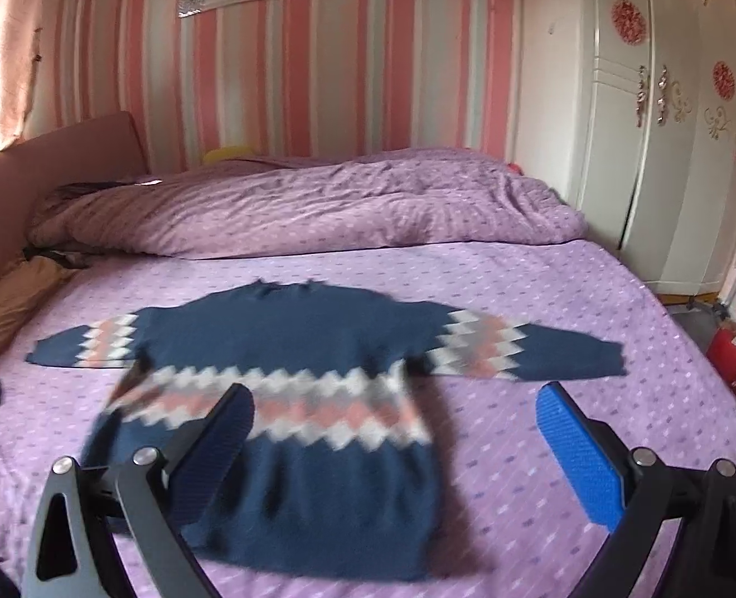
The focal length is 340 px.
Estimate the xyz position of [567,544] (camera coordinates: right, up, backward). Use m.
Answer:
(0.217, -0.283, -0.265)

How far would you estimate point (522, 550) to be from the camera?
10.82 inches

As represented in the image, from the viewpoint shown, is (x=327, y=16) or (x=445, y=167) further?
(x=327, y=16)

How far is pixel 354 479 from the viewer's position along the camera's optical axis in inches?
15.00

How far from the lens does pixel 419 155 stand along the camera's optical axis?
4.496 feet

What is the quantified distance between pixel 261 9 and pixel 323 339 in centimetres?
173.6

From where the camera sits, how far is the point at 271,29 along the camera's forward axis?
1.303 metres

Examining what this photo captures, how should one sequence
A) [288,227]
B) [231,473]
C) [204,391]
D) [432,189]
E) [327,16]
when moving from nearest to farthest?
[231,473] → [204,391] → [288,227] → [432,189] → [327,16]

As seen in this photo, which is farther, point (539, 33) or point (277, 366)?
point (539, 33)

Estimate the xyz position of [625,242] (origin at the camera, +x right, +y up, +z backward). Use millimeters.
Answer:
(1176, 247, -1240)

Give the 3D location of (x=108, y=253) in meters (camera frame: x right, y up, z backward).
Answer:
(-0.942, 0.149, -0.972)

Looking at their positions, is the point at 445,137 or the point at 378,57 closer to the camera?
the point at 378,57

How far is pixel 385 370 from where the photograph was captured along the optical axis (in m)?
0.534

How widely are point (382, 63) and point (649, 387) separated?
1710 millimetres

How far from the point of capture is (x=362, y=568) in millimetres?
273

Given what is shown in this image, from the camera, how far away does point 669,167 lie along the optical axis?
1.006 m

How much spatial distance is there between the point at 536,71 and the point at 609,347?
4.582 ft

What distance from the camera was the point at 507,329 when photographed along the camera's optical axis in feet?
2.034

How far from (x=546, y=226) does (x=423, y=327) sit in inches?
24.32

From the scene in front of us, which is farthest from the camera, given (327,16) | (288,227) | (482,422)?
(327,16)

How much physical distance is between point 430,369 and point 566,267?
0.549 meters

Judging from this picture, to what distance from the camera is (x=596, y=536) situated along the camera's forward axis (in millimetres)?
260

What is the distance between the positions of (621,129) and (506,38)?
796 mm
